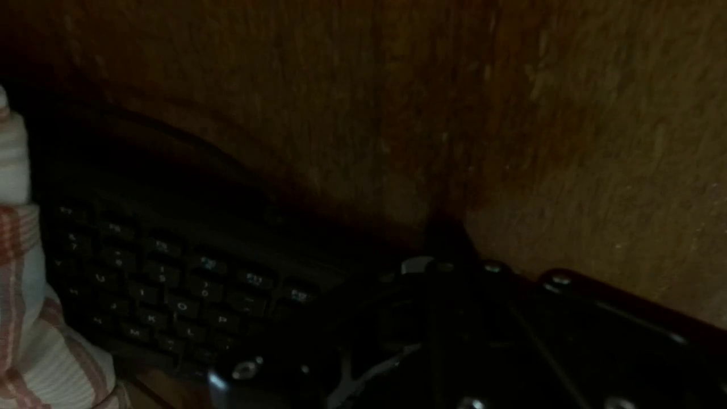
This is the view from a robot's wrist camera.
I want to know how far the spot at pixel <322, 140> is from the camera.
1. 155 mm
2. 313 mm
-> 1
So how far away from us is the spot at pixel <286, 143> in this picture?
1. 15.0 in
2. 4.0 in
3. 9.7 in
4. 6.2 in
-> 4
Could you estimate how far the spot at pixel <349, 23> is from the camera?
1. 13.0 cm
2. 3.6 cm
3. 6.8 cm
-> 1
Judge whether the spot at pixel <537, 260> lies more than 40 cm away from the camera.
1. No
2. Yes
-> 1
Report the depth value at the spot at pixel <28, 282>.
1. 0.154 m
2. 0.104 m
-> 1
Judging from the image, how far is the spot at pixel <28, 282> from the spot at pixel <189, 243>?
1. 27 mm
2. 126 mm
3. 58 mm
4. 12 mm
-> 3
